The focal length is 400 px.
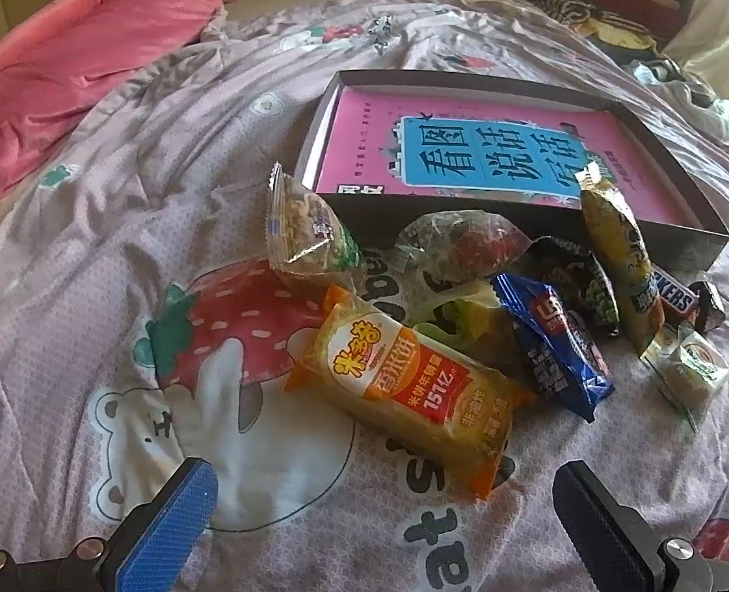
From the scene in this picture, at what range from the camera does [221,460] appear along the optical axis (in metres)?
0.157

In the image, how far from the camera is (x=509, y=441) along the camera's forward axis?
0.528 ft

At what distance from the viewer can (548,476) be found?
146mm

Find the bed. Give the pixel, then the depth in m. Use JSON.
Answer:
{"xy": [72, 305], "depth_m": 0.197}

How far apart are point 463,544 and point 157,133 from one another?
41.2 cm

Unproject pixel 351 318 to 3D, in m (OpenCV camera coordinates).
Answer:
(-0.005, 0.009, 0.169)

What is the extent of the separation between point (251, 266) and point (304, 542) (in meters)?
0.142

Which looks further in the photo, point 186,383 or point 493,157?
point 493,157

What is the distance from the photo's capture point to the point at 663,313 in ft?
0.602

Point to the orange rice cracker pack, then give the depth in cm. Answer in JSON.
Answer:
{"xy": [415, 388], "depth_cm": 15.2}

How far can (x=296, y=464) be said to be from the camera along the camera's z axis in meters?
0.156

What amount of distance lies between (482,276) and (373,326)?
0.206ft

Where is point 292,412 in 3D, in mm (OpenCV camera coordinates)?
(-32, 50, 168)

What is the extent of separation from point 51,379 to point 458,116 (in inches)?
14.91

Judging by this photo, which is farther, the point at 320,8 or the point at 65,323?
the point at 320,8

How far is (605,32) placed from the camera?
1.141 meters

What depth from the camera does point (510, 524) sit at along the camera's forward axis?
0.443ft

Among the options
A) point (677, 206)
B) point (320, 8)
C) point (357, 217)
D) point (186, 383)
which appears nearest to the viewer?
point (186, 383)

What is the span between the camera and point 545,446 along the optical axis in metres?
0.157
